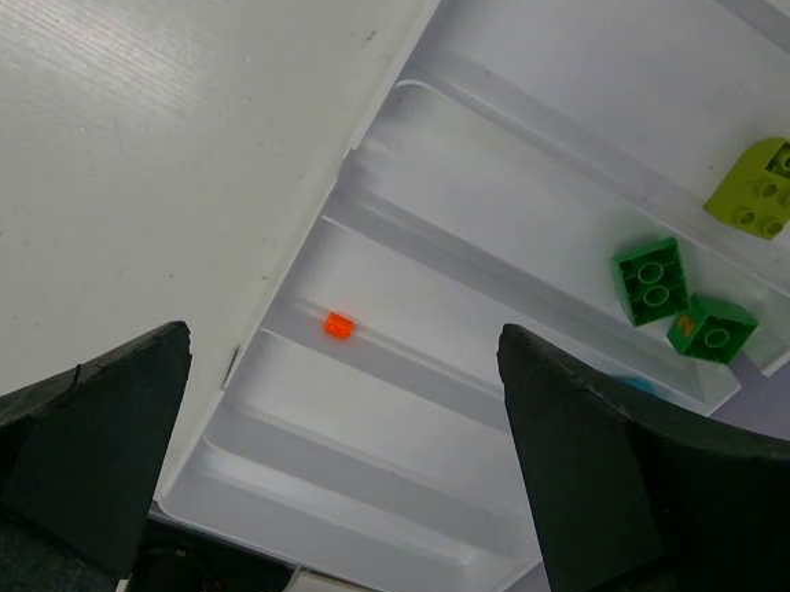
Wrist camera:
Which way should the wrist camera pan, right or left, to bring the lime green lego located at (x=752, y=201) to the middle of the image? right
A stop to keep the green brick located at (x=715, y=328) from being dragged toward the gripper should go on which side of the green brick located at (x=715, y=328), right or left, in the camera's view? left
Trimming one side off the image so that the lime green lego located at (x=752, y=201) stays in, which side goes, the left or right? left
